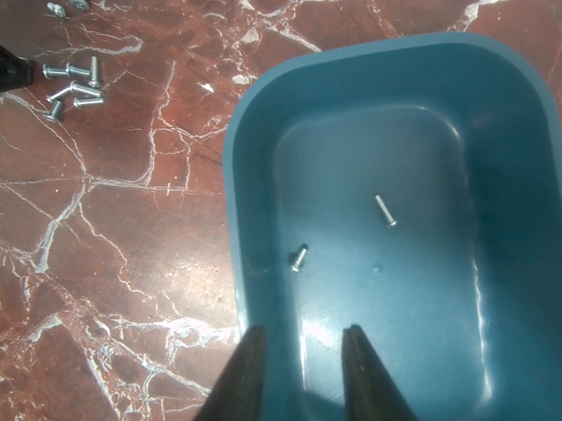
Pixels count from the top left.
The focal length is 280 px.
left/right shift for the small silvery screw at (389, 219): 6.0 cm right.
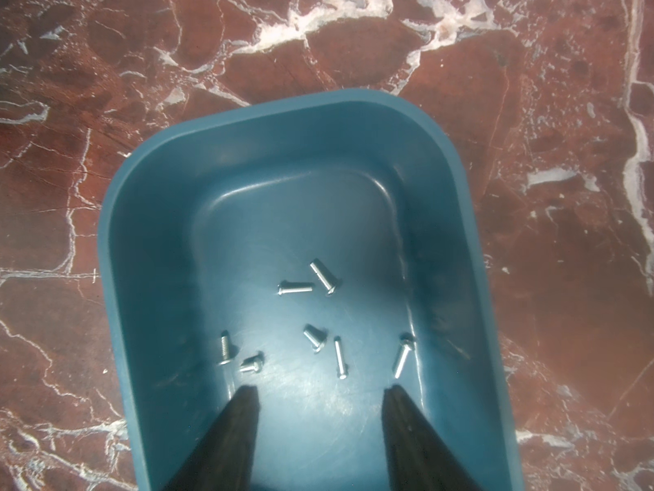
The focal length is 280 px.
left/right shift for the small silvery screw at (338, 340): 1.1 cm right.
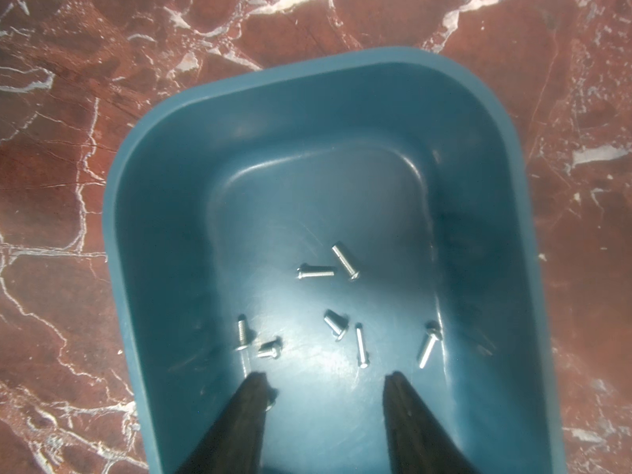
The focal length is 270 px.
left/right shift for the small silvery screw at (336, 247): 0.6 cm right.
